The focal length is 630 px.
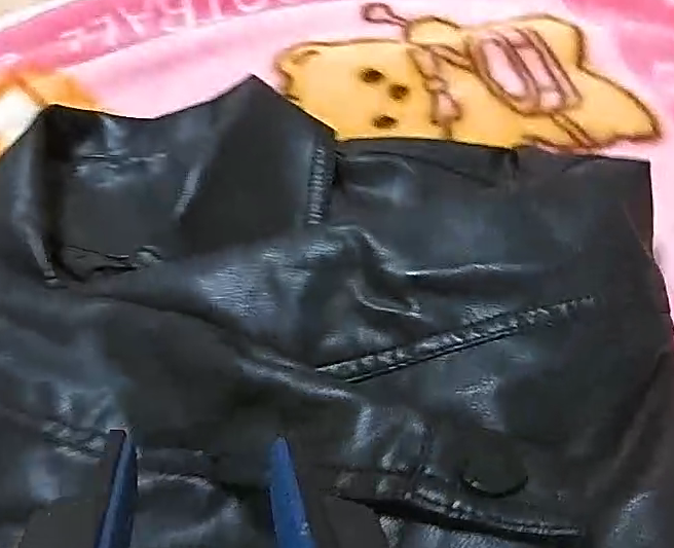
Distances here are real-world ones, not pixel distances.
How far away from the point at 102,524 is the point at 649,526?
14.4cm

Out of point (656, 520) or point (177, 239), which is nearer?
point (656, 520)

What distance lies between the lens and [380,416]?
160 millimetres

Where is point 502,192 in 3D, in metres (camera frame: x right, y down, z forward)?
(0.062, -0.030, 0.227)

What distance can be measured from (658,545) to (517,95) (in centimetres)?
24.9

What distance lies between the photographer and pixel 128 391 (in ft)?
0.625

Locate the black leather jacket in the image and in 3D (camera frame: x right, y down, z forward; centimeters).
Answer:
(210,341), at (-3.9, 2.1, 19.1)

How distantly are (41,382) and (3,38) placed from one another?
0.439 m

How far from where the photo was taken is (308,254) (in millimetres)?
213

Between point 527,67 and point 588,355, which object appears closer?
point 588,355

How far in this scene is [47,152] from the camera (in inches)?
11.96

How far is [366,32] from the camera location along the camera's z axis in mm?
404

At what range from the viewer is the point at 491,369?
0.180 meters

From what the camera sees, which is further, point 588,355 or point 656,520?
point 588,355

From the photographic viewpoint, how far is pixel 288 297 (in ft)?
0.660

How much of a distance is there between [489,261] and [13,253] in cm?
20.5

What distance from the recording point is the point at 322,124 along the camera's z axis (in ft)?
0.979

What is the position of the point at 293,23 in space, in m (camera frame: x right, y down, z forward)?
(-0.025, -0.177, 0.422)
